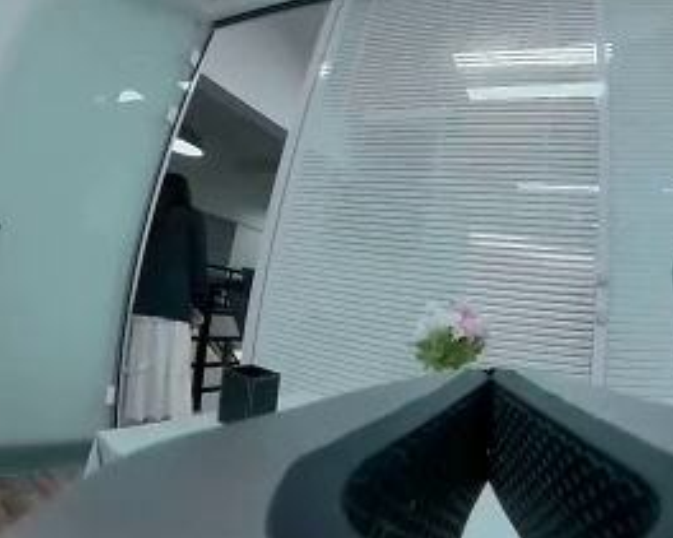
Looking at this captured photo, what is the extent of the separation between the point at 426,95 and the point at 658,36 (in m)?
0.82

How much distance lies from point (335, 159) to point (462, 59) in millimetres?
581

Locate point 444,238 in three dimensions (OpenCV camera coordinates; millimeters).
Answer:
(313, -86, 1112)

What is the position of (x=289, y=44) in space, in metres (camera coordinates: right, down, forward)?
(-0.448, -1.639, 2.704)

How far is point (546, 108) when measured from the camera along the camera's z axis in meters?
0.97

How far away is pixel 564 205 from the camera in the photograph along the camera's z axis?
91.5 centimetres

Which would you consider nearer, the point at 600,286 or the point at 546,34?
the point at 600,286

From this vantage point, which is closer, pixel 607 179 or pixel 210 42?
pixel 607 179

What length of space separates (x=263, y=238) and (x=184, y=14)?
4.720 feet

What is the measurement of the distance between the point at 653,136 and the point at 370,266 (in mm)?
951

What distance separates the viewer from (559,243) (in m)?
0.91

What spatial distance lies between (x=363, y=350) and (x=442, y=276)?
0.34 metres

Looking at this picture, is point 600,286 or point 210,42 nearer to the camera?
point 600,286

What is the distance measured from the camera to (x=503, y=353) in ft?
3.19

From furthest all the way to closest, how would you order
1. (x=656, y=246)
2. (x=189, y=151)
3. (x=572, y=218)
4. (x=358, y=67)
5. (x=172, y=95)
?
(x=189, y=151), (x=172, y=95), (x=358, y=67), (x=572, y=218), (x=656, y=246)

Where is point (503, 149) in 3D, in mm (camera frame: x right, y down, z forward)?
(486, -357, 1037)

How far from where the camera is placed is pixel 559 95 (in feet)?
3.11

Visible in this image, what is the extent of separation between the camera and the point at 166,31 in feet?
6.17

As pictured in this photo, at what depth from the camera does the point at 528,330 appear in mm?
939

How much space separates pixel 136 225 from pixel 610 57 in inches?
88.82

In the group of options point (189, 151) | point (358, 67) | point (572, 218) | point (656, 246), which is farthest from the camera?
point (189, 151)

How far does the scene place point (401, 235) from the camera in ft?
3.92

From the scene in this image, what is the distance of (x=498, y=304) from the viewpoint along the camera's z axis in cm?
99.6
